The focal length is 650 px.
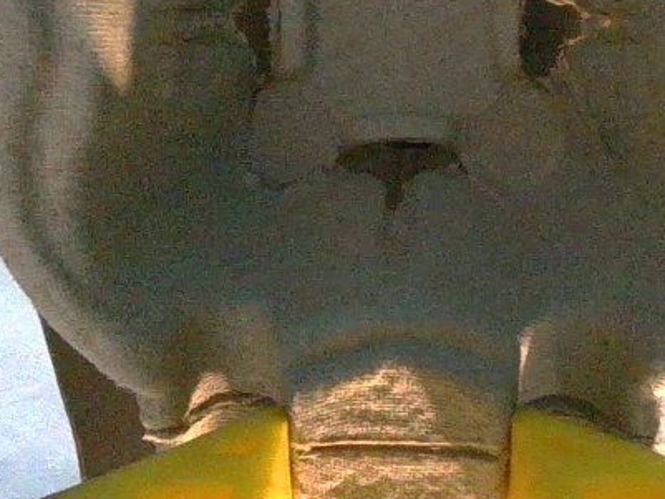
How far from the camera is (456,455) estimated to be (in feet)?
0.275

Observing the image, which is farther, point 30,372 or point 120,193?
point 30,372

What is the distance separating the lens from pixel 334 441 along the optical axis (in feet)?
0.279

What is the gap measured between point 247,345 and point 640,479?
2.01 inches

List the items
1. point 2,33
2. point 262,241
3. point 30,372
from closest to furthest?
point 2,33 < point 262,241 < point 30,372

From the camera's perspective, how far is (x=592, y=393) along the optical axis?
8.6 centimetres

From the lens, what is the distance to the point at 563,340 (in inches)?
3.35

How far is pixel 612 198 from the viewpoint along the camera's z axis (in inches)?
3.53

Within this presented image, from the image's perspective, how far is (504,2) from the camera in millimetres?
105

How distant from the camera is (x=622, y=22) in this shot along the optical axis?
0.084 metres

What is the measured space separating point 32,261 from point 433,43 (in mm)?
70

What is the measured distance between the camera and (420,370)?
8.2 cm

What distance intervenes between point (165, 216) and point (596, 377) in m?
0.062

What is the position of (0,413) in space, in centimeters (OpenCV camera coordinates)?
(-9.3, 4.6, 19.5)

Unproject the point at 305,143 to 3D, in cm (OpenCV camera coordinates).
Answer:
(-0.4, -1.8, 10.9)

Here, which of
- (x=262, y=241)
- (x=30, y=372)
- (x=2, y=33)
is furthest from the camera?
(x=30, y=372)

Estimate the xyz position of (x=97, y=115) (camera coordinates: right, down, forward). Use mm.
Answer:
(-28, -16, 80)

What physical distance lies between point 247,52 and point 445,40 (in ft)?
0.109

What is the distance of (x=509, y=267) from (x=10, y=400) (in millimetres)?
160

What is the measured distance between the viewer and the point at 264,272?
3.65 inches

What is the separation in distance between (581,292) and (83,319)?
6.4cm

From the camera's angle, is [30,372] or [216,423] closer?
[216,423]
